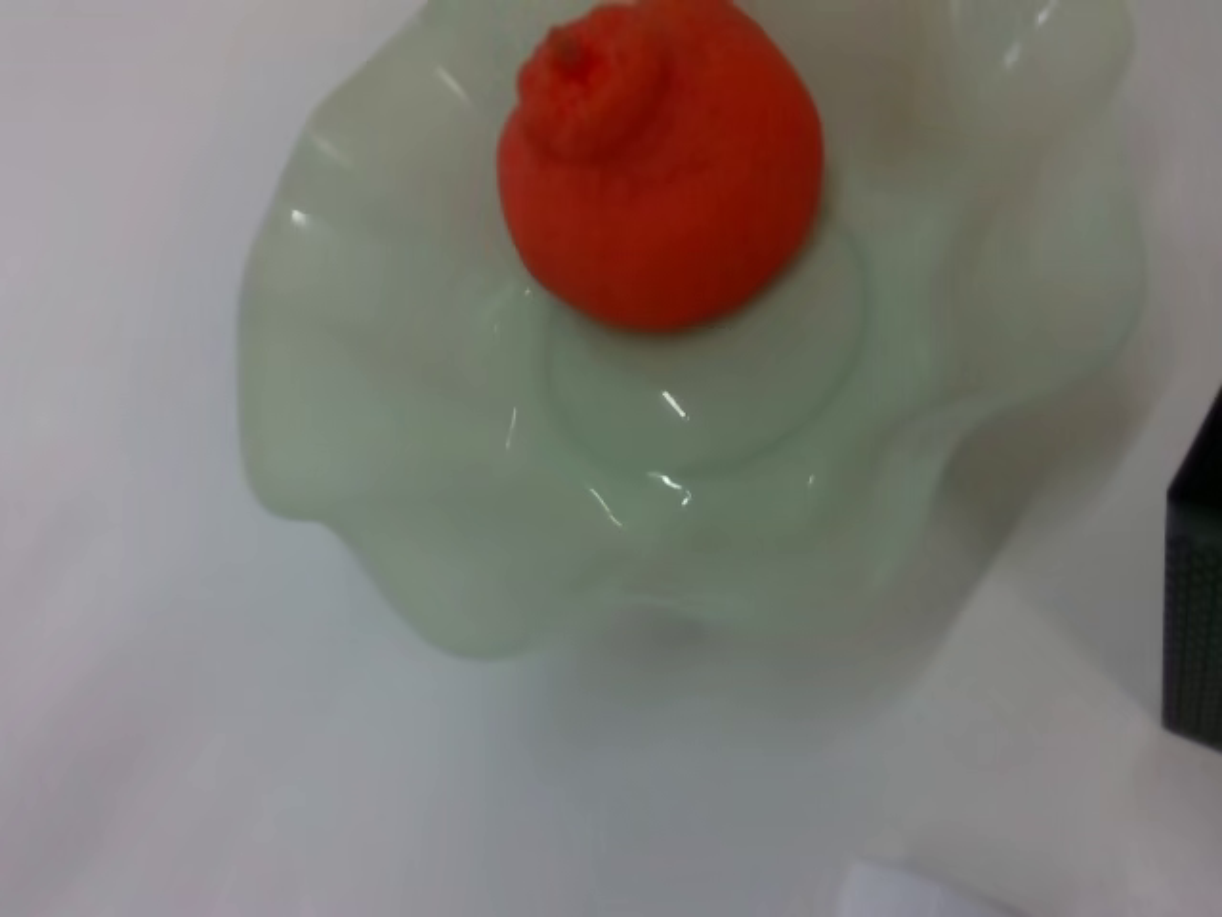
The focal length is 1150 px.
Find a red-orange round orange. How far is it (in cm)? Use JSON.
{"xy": [659, 157], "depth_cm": 26.8}
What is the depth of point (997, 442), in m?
0.263
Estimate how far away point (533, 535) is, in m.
0.296
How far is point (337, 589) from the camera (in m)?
0.319
